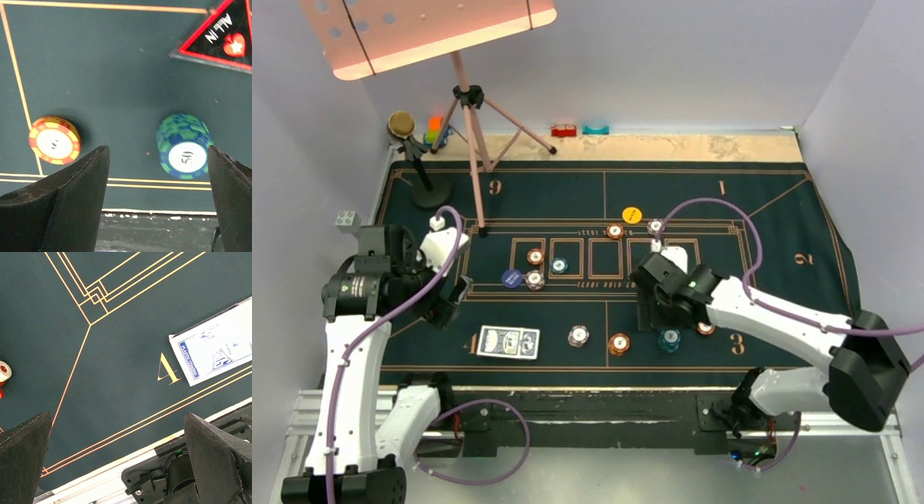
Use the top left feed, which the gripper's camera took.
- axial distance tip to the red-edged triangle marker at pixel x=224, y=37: 7 cm
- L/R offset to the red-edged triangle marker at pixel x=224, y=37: 5 cm right
